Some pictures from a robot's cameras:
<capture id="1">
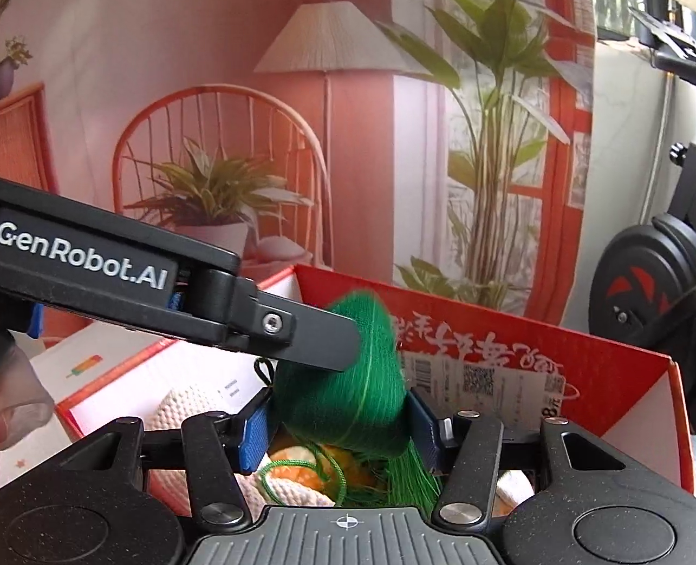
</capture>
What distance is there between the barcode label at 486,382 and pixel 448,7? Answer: 60.2 cm
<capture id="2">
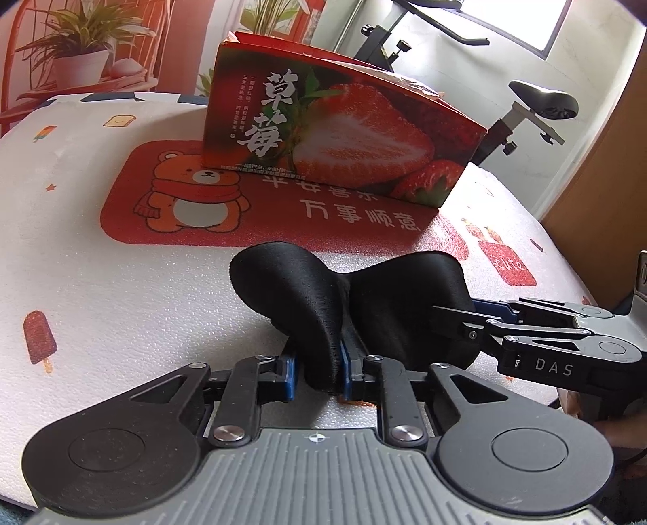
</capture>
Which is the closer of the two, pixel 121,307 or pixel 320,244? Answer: pixel 121,307
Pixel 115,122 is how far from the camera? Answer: 30.0 cm
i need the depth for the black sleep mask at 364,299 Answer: 18.0 cm
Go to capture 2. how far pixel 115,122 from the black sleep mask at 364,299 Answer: 39.0 cm
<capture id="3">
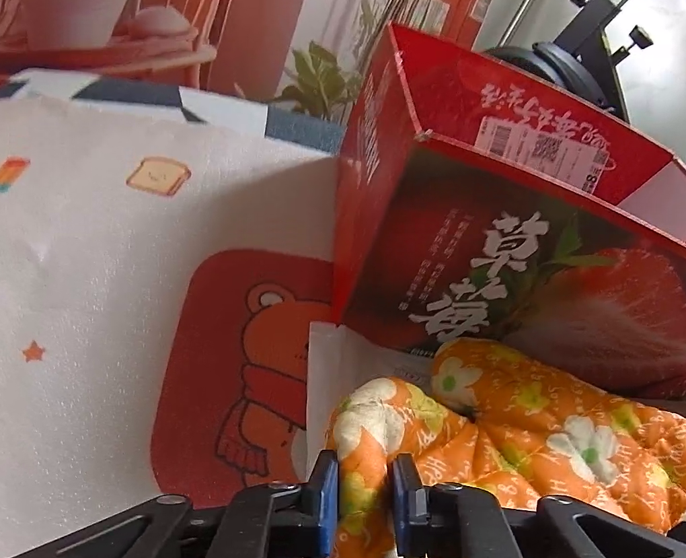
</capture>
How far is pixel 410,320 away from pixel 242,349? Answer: 8.9 cm
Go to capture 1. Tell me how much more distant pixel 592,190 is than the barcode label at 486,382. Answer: 71.9 cm
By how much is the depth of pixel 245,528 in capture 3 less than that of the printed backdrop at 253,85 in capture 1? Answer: 52.2 cm
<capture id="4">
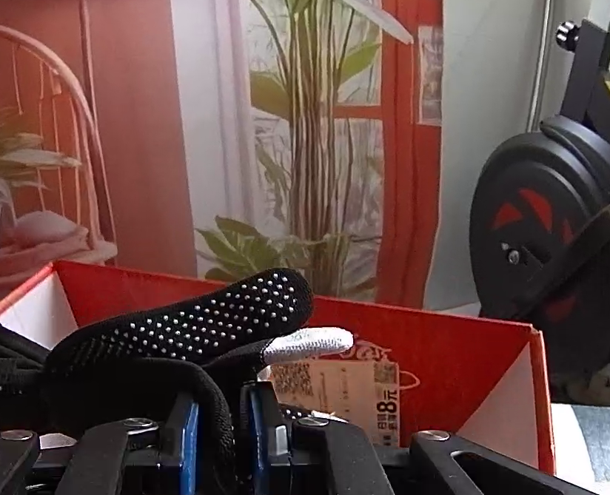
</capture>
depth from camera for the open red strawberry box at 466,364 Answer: 29.1 cm
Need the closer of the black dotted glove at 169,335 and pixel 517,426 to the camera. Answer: the black dotted glove at 169,335
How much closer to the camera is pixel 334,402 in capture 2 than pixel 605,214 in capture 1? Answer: 85.8 cm
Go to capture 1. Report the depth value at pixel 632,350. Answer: 21.0 cm
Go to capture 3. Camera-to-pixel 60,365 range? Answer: 21.4 cm
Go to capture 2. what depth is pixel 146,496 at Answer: 3.6 cm
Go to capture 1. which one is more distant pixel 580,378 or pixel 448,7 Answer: pixel 448,7
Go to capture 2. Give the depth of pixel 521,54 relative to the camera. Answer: 74.2 cm
